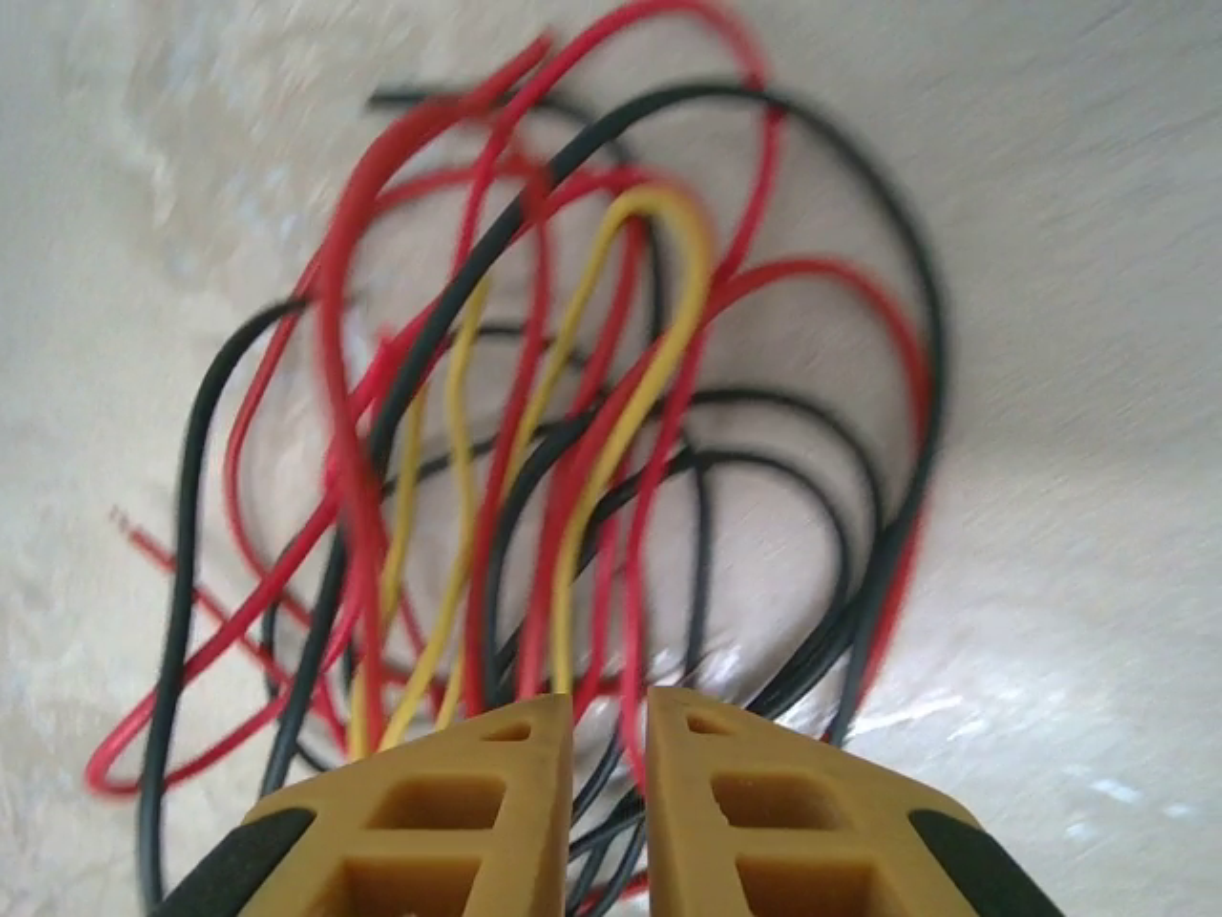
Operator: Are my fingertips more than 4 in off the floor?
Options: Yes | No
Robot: No
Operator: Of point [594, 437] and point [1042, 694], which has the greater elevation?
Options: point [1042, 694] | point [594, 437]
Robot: point [594, 437]
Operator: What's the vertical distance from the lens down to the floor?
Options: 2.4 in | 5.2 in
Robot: 5.2 in
